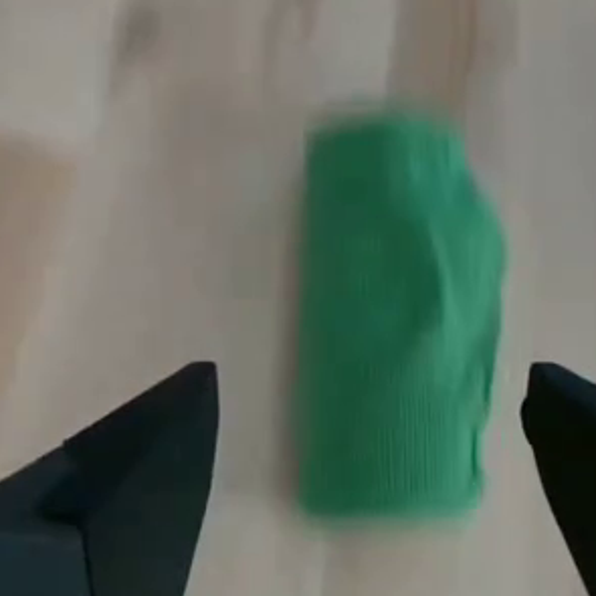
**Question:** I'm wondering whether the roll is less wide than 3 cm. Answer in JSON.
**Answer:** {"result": false}

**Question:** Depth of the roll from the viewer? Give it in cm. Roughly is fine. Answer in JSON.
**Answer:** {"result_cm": 14}

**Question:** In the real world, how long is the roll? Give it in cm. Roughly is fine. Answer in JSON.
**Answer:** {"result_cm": 10}

